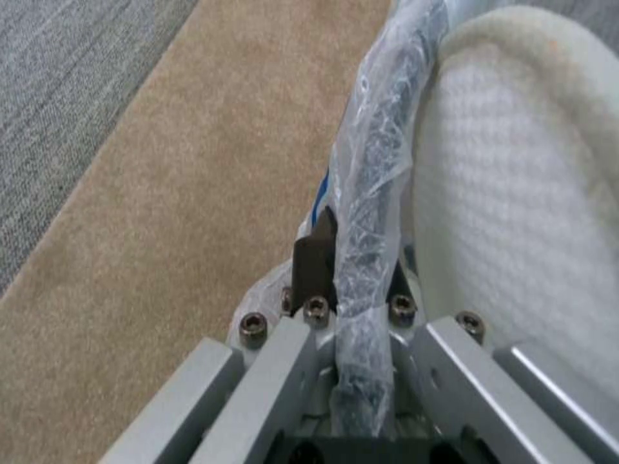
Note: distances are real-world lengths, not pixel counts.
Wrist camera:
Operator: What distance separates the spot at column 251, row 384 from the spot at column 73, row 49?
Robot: Somewhere around 59.4 cm.
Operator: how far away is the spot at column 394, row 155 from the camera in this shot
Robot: Around 10.9 cm.
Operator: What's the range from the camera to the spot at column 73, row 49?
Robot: The camera is 48.5 cm from the spot at column 73, row 49.
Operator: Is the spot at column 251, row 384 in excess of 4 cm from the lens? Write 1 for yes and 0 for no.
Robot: 1
